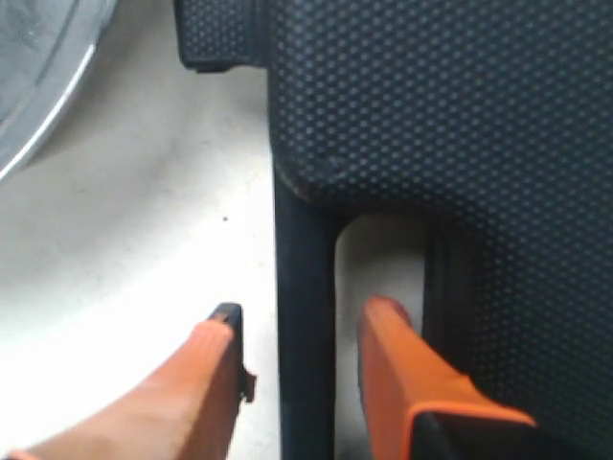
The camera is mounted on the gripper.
how much behind the point at x=573, y=382 is the point at x=102, y=203
Roughly is fine.
=> about 43mm
how much behind the point at x=62, y=70 is the point at x=23, y=335
Roughly is fine.
=> about 57mm
how much behind the point at x=602, y=393 is the point at x=21, y=226
Roughly is fine.
=> about 47mm
Could you estimate how far the point at x=136, y=349 is from the camera? Roughly is fine.
=> about 157mm
Please give distance of the point at x=573, y=382 from the point at x=21, y=226. Roughly is fine.
=> about 159mm
Estimate the distance that separates the point at x=62, y=70 and the point at x=102, y=203. Roughly is fine.
=> about 54mm
